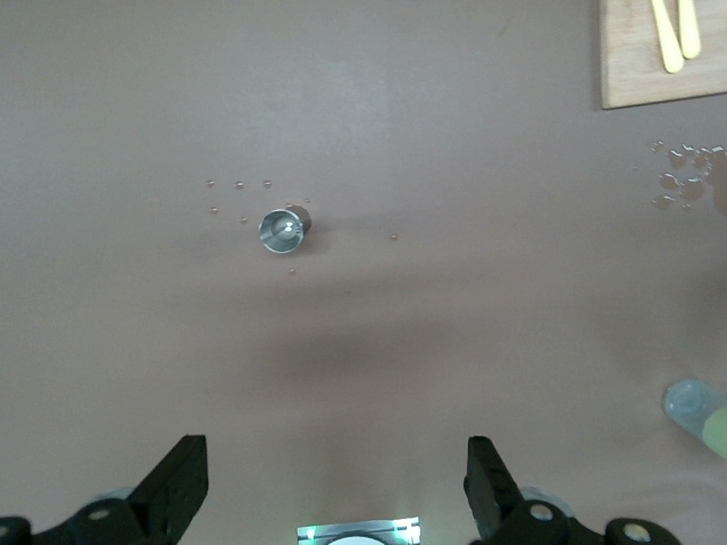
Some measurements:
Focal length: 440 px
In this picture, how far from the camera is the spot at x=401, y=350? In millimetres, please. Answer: Maybe 639 millimetres.
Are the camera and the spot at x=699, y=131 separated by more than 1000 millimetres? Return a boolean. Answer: False
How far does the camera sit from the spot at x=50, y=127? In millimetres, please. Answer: Somewhere near 556 millimetres.
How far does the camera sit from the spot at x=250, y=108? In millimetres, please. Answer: About 561 millimetres from the camera.
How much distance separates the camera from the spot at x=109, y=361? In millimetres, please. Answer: It's about 626 millimetres away.
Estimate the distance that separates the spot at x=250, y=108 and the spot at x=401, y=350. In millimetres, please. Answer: Roughly 387 millimetres in a straight line.
